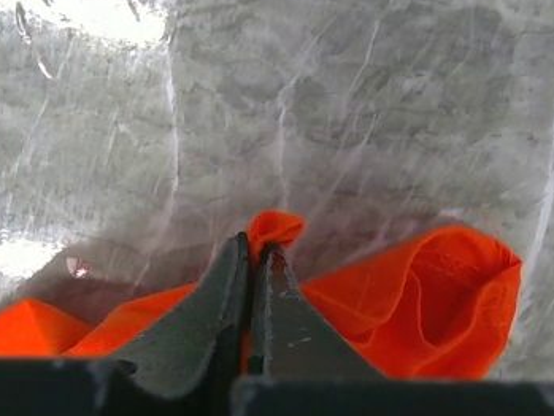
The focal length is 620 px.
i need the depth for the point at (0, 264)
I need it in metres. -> 0.192 m
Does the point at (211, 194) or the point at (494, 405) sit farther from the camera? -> the point at (211, 194)
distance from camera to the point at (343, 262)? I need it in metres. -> 0.203 m
